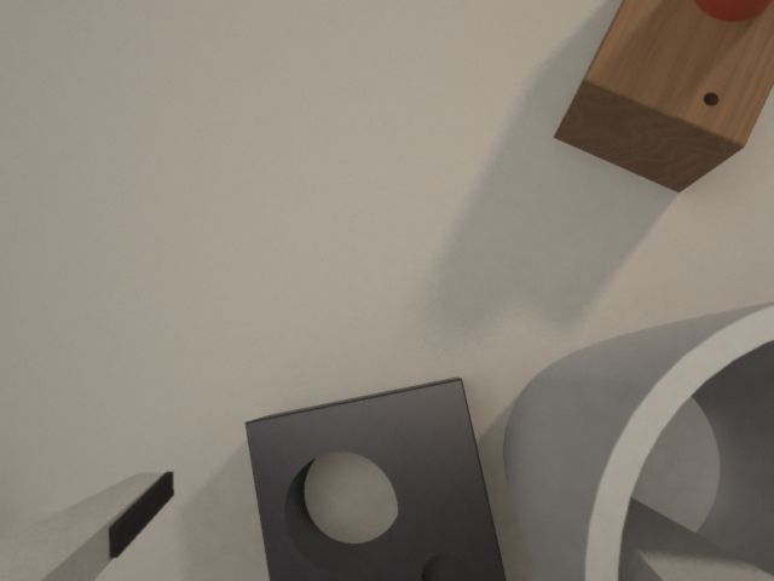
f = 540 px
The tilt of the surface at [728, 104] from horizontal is 0°.
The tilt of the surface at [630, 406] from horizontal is 89°.
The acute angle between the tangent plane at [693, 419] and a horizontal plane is 0°.
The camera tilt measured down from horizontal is 81°.
